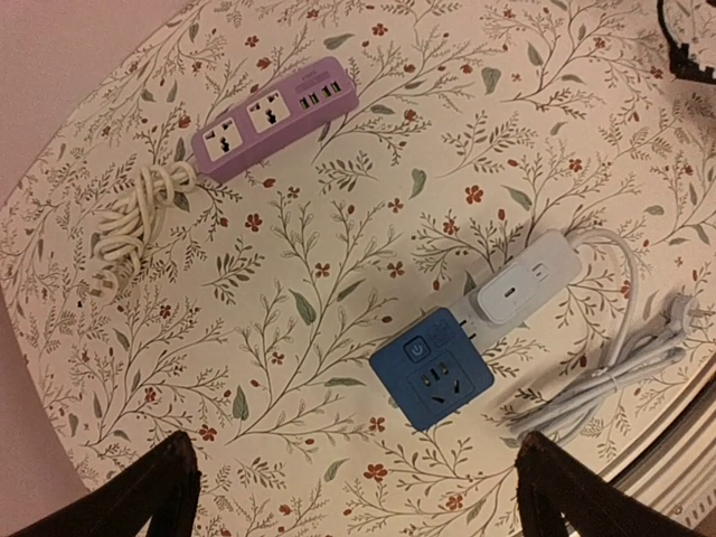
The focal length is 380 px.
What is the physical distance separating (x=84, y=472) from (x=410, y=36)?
63.2 cm

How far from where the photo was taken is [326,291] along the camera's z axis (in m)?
0.323

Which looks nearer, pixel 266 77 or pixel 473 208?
pixel 473 208

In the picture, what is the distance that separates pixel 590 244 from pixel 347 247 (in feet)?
0.709

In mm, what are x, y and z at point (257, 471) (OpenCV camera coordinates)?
(-91, 195, 315)

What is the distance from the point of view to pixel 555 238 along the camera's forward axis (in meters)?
0.272

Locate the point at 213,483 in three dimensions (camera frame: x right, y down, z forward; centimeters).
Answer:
(-14.2, 22.0, 32.0)

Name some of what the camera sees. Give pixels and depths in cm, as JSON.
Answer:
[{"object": "purple power strip", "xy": [274, 118], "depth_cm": 31.7}, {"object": "blue cube socket", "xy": [431, 384], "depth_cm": 21.9}, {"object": "white power strip", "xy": [526, 281], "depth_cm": 23.3}]

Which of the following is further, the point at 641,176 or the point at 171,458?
the point at 641,176

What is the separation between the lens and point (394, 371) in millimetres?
223

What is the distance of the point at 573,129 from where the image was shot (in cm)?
30.5

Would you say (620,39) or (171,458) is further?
(620,39)

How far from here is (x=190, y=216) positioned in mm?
352

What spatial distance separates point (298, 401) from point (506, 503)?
212 millimetres

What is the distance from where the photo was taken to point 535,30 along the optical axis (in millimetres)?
320

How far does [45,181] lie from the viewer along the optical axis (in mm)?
400

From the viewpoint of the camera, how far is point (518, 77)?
0.318 m

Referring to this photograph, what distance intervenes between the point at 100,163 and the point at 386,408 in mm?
423
